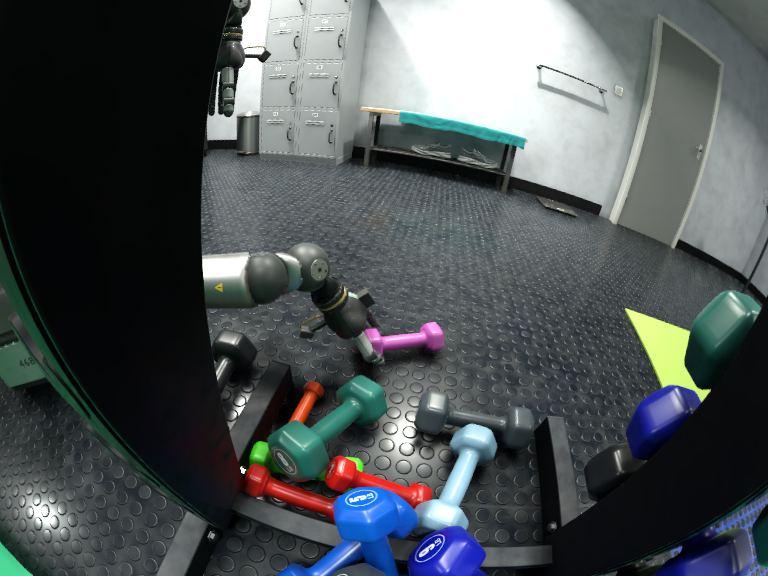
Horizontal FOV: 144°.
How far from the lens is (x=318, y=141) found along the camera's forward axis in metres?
2.003

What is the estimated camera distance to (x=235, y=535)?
29.9 centimetres

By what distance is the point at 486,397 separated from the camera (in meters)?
0.576

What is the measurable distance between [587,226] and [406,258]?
1617 millimetres

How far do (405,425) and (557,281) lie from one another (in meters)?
0.866

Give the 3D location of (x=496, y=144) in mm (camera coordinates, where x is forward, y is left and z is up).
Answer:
(2155, -904, 1153)

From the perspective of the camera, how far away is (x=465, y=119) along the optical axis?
2100mm

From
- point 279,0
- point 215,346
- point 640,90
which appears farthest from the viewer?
point 640,90

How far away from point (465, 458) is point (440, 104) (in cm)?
240.4

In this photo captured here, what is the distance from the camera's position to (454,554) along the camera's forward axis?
0.724 feet

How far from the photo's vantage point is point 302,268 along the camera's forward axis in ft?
1.402

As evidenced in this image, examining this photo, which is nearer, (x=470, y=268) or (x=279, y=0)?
(x=470, y=268)

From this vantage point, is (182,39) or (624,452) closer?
(182,39)

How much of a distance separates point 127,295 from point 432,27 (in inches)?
103.67

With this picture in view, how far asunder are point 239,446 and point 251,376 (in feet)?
0.634

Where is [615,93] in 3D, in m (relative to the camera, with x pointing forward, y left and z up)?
(1.628, -1.901, 1.597)

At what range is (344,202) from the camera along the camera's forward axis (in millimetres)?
1423

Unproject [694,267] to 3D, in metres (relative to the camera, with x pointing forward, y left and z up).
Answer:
(1.736, -2.815, 0.186)

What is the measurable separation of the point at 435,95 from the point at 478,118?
38.3cm

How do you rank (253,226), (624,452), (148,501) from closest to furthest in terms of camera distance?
(624,452), (148,501), (253,226)

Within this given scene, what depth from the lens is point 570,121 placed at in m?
1.891

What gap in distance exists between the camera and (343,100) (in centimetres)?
185.4

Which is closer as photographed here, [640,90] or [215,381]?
[215,381]
